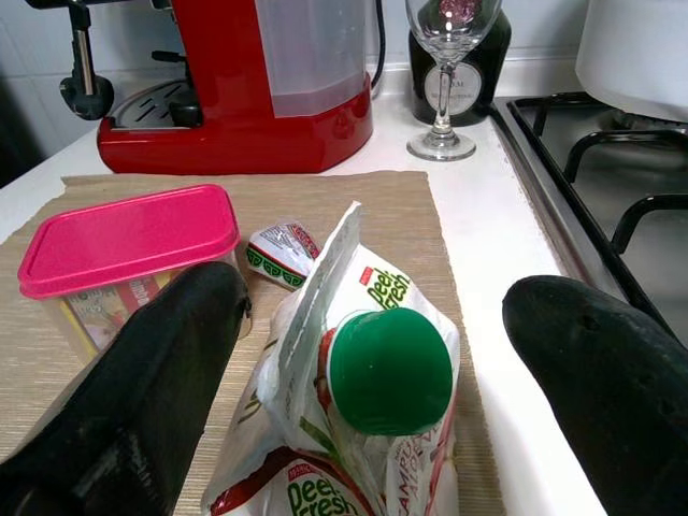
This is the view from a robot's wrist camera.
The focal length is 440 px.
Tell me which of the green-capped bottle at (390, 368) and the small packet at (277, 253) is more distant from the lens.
the small packet
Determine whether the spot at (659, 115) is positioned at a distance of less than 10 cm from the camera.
no
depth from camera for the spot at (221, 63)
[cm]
33.9 cm
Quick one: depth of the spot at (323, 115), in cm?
36.4 cm
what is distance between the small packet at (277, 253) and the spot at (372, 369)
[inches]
6.5 in
